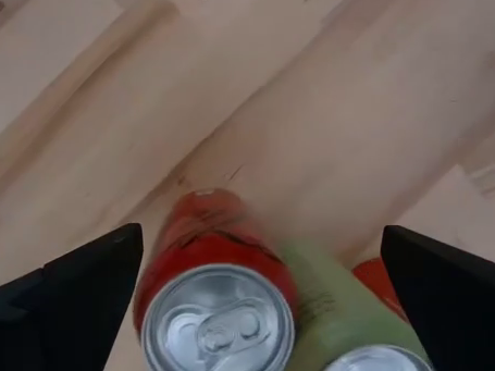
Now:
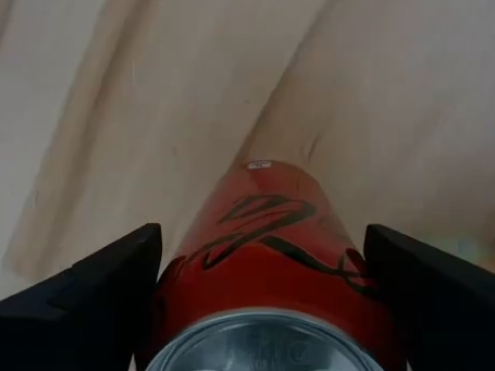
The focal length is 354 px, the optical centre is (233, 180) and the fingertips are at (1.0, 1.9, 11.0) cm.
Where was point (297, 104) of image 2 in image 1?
[230, 143]
